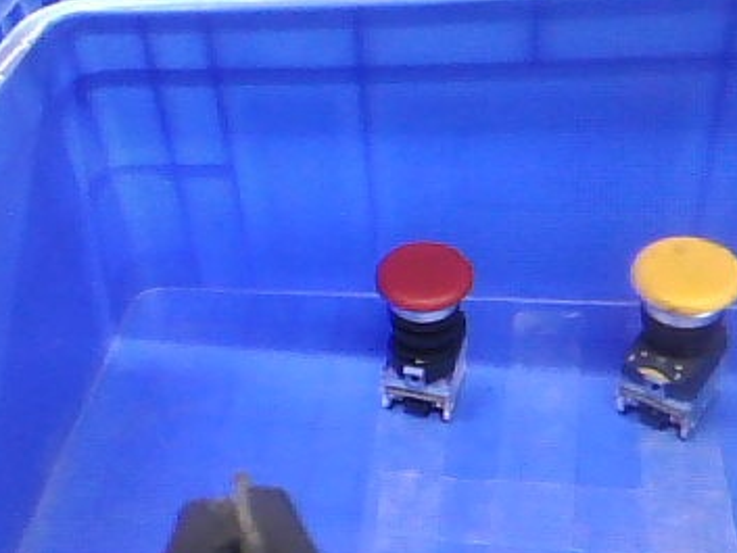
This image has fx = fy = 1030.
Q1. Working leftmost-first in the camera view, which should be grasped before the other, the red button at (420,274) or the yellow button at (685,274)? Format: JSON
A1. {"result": "the red button"}

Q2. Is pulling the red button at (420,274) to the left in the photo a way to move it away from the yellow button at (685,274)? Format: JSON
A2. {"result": "yes"}

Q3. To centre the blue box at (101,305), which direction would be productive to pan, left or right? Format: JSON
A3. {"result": "left"}

